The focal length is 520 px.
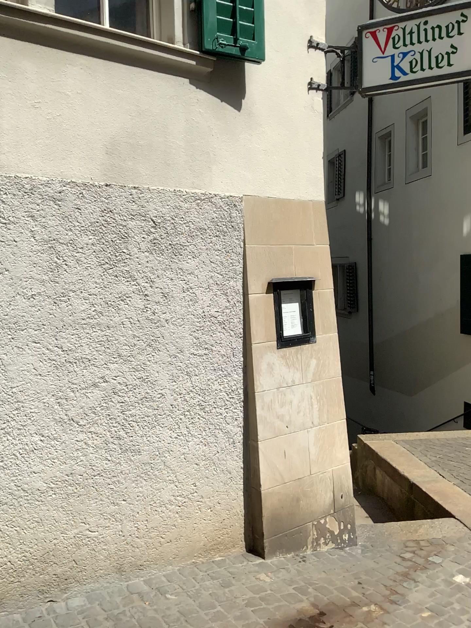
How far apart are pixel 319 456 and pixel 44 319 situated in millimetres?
2013

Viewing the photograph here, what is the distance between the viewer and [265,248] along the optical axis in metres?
3.26

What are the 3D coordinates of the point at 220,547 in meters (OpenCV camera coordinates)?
(-0.10, 1.44, 3.20)

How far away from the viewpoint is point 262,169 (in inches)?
128

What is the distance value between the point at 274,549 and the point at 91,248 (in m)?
2.16

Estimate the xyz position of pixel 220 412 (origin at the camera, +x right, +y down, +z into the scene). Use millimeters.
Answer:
(-94, 602, 3152)

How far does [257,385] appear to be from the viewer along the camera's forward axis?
10.5ft

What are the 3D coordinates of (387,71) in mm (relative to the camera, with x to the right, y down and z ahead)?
(951, -1516, 3295)

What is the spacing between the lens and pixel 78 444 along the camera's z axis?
2619 mm

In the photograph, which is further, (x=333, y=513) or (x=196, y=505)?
(x=333, y=513)

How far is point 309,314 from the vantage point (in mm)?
3496

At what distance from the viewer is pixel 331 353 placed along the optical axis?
3547 millimetres

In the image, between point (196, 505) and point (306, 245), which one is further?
point (306, 245)

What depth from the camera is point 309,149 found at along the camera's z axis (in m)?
3.45

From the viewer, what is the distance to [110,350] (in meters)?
2.70

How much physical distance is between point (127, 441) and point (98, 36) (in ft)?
6.69

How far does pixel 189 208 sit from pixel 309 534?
2220 millimetres

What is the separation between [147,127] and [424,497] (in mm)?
3886

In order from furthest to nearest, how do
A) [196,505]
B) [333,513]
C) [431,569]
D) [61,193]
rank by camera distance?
[333,513] → [431,569] → [196,505] → [61,193]

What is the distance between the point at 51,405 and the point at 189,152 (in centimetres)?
153

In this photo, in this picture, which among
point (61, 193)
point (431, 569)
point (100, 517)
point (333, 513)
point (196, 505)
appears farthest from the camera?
point (333, 513)

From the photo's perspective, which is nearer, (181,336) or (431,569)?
(181,336)

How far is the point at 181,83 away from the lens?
2.87 m
